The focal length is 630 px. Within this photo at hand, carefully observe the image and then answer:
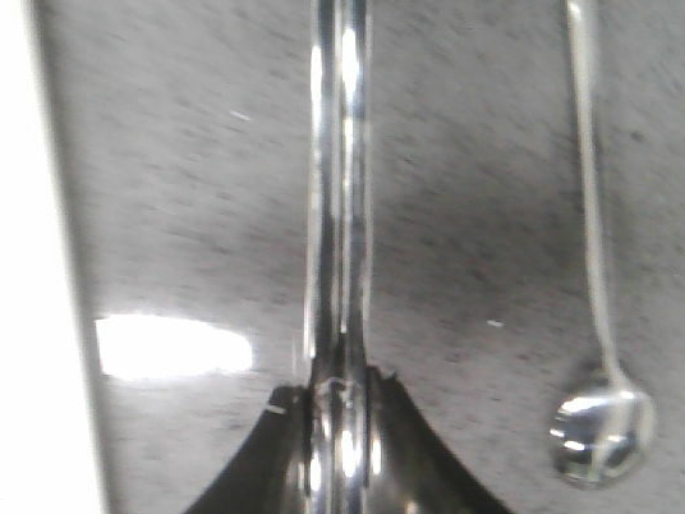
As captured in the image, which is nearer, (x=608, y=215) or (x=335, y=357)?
(x=335, y=357)

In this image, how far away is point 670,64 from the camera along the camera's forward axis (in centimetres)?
21.9

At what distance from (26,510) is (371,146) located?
0.168m

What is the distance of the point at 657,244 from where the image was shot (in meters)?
0.226

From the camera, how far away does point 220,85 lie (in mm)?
204

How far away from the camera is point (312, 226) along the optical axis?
21.3 centimetres

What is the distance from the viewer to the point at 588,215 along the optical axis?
0.222 m

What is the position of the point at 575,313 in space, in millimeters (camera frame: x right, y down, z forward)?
(82, 20, 225)

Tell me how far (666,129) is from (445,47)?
8.2 cm

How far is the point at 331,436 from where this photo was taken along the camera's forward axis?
12.8 cm

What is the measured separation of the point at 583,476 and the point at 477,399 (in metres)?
0.050

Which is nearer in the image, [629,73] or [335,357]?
[335,357]

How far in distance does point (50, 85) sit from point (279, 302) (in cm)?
10.0

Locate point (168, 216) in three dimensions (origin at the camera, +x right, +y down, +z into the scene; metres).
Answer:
(-0.058, -0.013, 0.207)

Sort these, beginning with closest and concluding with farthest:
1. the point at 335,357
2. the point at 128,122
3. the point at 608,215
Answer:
the point at 335,357
the point at 128,122
the point at 608,215

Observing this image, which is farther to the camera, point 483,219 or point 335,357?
point 483,219

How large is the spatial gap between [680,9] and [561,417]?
14.6 centimetres

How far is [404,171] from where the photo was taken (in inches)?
8.40

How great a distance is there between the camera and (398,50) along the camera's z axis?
8.22 inches

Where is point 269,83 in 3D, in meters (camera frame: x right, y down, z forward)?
(-0.024, -0.057, 0.206)

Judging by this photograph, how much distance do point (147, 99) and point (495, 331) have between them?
0.141 meters

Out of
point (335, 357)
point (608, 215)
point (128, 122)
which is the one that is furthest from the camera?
point (608, 215)

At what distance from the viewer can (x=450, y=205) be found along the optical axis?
21.6 centimetres
